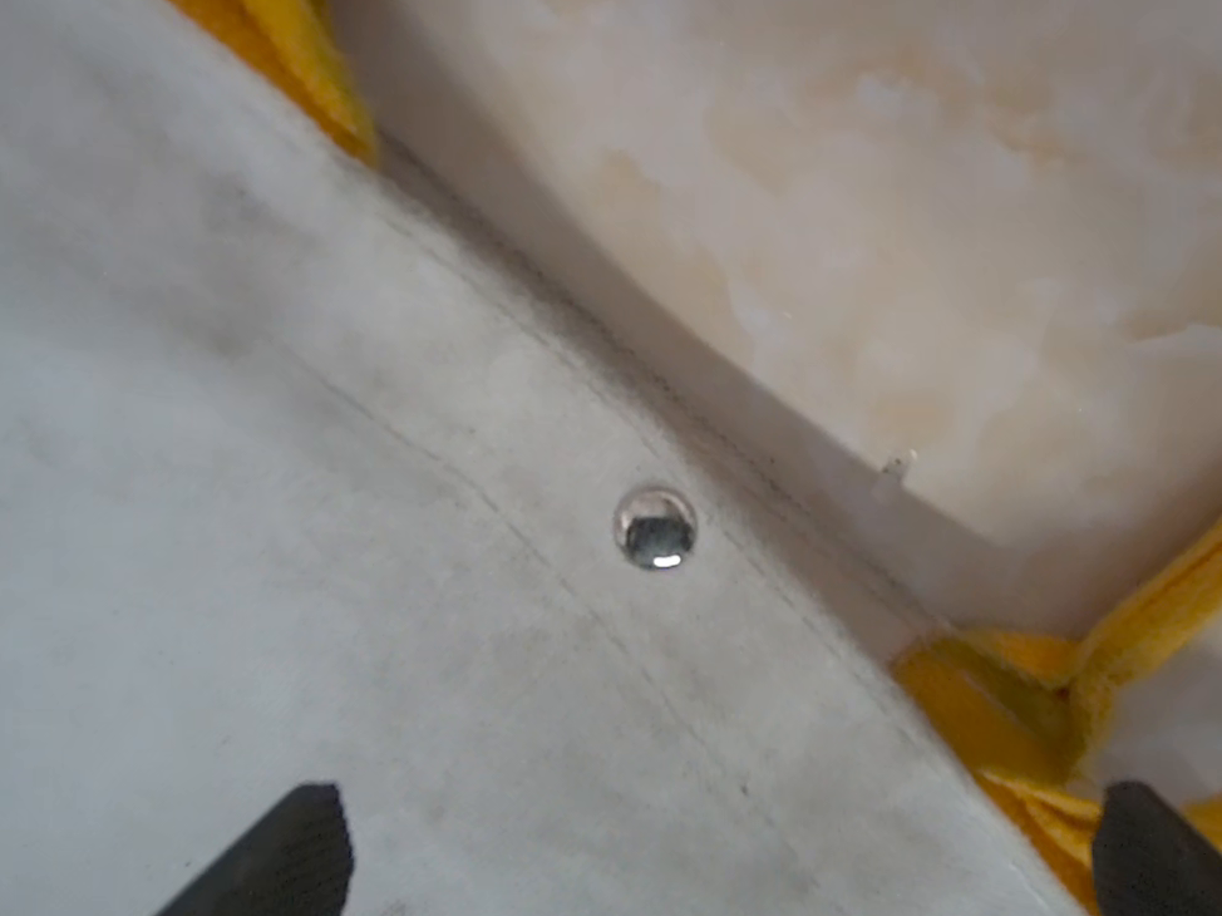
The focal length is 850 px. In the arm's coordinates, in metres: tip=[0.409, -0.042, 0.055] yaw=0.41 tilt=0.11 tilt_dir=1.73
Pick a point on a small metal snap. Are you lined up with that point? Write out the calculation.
Small metal snap: at (654, 526)
Where the gripper would land: (717, 594)
Error right in the picture: about -0.010 m
Error up in the picture: about 0.015 m
Picture right, in the arm's axes = (cos(yaw), sin(yaw)) = (cos(0.41), sin(0.41)) = (0.917, 0.399)
Picture up, in the arm's axes = (-sin(yaw), cos(yaw)) = (-0.399, 0.917)
Move = error right * picture right + error up * picture up = -0.010 * (0.917, 0.399) + 0.015 * (-0.399, 0.917) = (-0.015, 0.010) m
Goal = tip + move = (0.409, -0.042) + (-0.015, 0.010) = (0.394, -0.032) m
Length of the move = sqrt((-0.015)^2 + 0.010^2) = 0.018 m
Lined up (within 0.02 m)? 0.018 < 0.02, so yes
